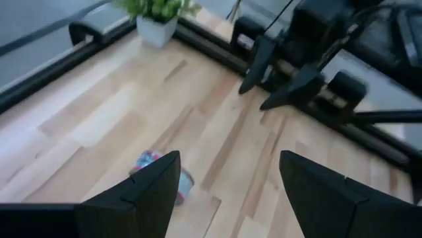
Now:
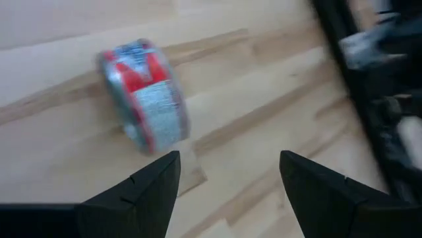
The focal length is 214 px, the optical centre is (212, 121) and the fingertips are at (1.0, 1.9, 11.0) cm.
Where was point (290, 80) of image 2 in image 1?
[233, 112]
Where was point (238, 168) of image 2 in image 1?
[236, 181]
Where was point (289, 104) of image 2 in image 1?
[241, 126]
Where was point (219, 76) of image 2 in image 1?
[191, 139]
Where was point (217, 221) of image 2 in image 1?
[244, 219]
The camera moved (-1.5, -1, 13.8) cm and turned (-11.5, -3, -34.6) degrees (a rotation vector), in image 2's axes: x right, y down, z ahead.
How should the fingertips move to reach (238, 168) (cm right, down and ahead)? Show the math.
Match in image 1: (236, 181)
Lens distortion: small
Corrected for the turn = (236, 181) rotated by (11.5, 3, 34.6) degrees = (221, 145)
Parallax in y = 145 - 168 = -23 px
Pixels from centre = 145 - 121 = 24 px
Depth = (focal length * move down - pixels from centre * move ahead) / parallax = (214 * (-1) - 24 * 13.8) / (-23) = (-214 - 331.2) / (-23) = -545.2 / (-23) = 23.7 cm
Right of the camera = (x - centre x) * depth / focal length = (238 - 212) * 23.7 / 214 = 2.9 cm
Down from the camera = (y - centre y) * depth / focal length = (168 - 121) * 23.7 / 214 = 5.2 cm
From the fingertips = (right, down, depth) - fingertips = (2.9, 5.2, 23.7) - (1.0, 1.9, 11.0) = (1.9, 3.3, 12.7) cm
Between the fingers? no
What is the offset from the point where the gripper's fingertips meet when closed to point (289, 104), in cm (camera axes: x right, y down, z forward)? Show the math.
Match in image 1: (241, 126)
Lens distortion: small
Corrected for the turn = (241, 126) rotated by (11.5, 3, 34.6) degrees = (257, 104)
Parallax in x = 257 - 289 = -32 px
Pixels from centre = 257 - 212 = 45 px
Depth = (focal length * move right - pixels from centre * move ahead) / parallax = (214 * (-1.5) - 45 * 13.8) / (-32) = (-321 - 621) / (-32) = -942 / (-32) = 29.4 cm
Right of the camera = (x - centre x) * depth / focal length = (289 - 212) * 29.4 / 214 = 10.6 cm
Down from the camera = (y - centre y) * depth / focal length = (104 - 121) * 29.4 / 214 = -2.3 cm
From the fingertips = (right, down, depth) - fingertips = (10.6, -2.3, 29.4) - (1.0, 1.9, 11.0) = (9.6, -4.2, 18.4) cm
Between the fingers? no
